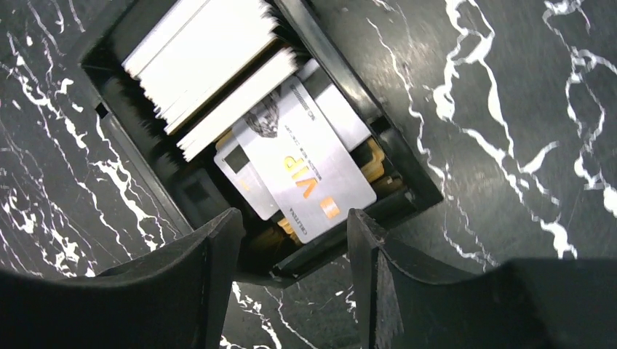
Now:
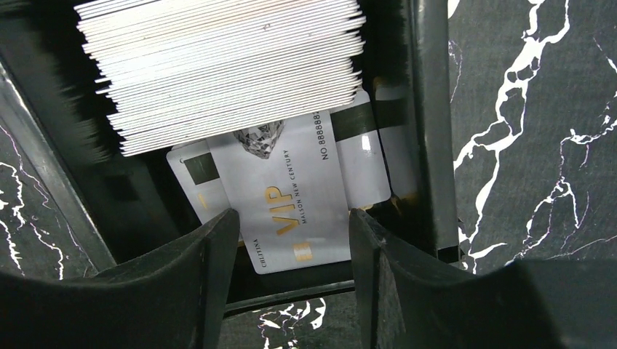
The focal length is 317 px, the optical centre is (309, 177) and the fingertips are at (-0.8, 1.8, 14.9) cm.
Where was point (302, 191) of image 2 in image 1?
[308, 152]
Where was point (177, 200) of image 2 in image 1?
[230, 191]
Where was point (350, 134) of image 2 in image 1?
[319, 91]
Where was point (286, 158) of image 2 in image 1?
[288, 131]
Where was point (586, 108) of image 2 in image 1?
out of view
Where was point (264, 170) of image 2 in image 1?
[277, 146]
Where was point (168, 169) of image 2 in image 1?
[218, 169]
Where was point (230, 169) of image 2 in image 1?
[254, 152]
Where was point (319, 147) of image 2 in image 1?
[306, 112]
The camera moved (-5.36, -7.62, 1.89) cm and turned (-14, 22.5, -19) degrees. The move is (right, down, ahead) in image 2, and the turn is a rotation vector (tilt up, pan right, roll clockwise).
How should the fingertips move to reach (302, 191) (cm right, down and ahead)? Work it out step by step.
In image 1: (308, 152)
Lens distortion: small
Corrected for the turn = (308, 152) rotated by (14, -22.5, 19) degrees = (199, 45)
Disparity in y = 45 - 191 = -146 px
Pixels from centre = 45 - 177 = -132 px
Depth = (focal length * move down - pixels from centre * move ahead) / disparity = (317 * (-7.62) - (-132) * 1.89) / (-146) = (-2415.54 - (-249.48)) / (-146) = -2166.06 / (-146) = 14.8 cm
Right of the camera = (x - centre x) * depth / focal length = (302 - 309) * 14.8 / 317 = -0.3 cm
Down from the camera = (y - centre y) * depth / focal length = (191 - 177) * 14.8 / 317 = 0.7 cm
Offset = (right, down, depth) - fingertips = (-0.3, 0.7, 14.8) - (-0.8, 1.8, 14.9) = (0.5, -1.1, -0.1) cm
Would closing now pinch that exact spot? maybe
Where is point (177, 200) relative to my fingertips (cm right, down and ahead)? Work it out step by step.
In image 1: (230, 191)
Lens distortion: small
Corrected for the turn = (230, 191) rotated by (14, -22.5, 19) degrees = (85, 50)
Disparity in y = 50 - 200 = -150 px
Pixels from centre = 50 - 177 = -127 px
Depth = (focal length * move down - pixels from centre * move ahead) / disparity = (317 * (-7.62) - (-127) * 1.89) / (-150) = (-2415.54 - (-240.03)) / (-150) = -2175.51 / (-150) = 14.5 cm
Right of the camera = (x - centre x) * depth / focal length = (177 - 309) * 14.5 / 317 = -6.0 cm
Down from the camera = (y - centre y) * depth / focal length = (200 - 177) * 14.5 / 317 = 1.1 cm
Offset = (right, down, depth) - fingertips = (-6.0, 1.1, 14.5) - (-0.8, 1.8, 14.9) = (-5.2, -0.7, -0.4) cm
Would closing now pinch that exact spot? no
